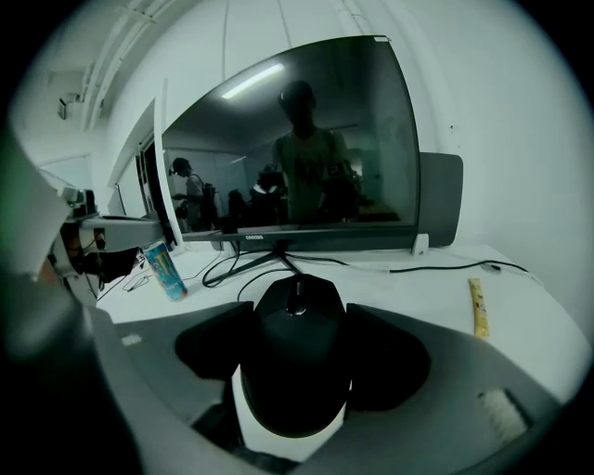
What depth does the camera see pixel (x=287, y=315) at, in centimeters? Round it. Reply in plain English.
Seen from the camera, pixel (x=287, y=315) lies at a depth of 9 cm.

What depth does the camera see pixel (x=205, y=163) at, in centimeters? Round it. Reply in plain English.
Seen from the camera, pixel (x=205, y=163) lies at a depth of 26 cm.

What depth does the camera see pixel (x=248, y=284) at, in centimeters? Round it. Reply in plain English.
Seen from the camera, pixel (x=248, y=284) lies at a depth of 31 cm.

